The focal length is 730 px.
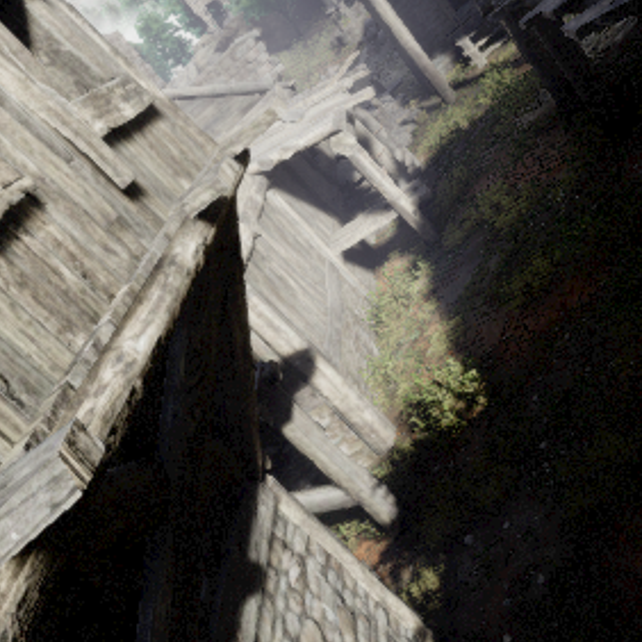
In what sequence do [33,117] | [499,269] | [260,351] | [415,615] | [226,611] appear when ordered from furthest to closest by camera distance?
[499,269], [260,351], [415,615], [226,611], [33,117]

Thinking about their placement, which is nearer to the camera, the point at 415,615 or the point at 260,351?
the point at 415,615

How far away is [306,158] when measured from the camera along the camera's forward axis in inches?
817

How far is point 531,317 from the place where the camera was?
11.5 m

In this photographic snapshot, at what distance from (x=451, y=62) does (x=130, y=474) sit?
75.0 ft

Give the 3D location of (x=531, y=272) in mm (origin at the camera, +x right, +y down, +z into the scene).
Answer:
(3488, -895, 12363)

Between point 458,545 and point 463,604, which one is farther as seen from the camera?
point 458,545

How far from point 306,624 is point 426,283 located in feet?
32.0

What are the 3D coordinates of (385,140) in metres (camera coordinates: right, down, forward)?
(1.82, -5.20, 20.21)

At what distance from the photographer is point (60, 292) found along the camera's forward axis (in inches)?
130

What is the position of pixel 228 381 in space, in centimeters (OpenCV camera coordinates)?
(-89, 53, 709)

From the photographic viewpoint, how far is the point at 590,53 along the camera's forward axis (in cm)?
1637

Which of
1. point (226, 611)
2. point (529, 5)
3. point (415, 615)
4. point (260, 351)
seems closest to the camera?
point (226, 611)

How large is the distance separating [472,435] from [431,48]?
17081 mm

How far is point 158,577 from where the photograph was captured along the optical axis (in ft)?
15.0

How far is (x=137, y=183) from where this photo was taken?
4.66 m

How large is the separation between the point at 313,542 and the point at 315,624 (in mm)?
958

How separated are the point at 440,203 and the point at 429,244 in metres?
1.62

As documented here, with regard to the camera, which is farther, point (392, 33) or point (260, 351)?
point (392, 33)

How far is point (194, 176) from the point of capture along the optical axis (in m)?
5.55

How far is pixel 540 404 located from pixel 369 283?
8.80 metres

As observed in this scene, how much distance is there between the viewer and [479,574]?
914 centimetres

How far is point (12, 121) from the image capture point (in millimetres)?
3801
